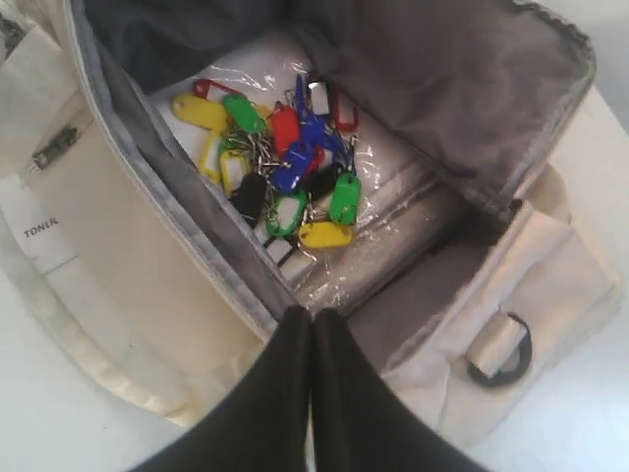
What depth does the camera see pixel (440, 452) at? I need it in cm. 6.4 cm
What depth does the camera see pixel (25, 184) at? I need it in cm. 34.8 cm
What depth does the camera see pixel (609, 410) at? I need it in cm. 50.0 cm
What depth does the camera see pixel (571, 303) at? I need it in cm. 32.2 cm
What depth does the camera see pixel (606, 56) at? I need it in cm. 63.0 cm
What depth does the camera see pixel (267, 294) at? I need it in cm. 29.2 cm
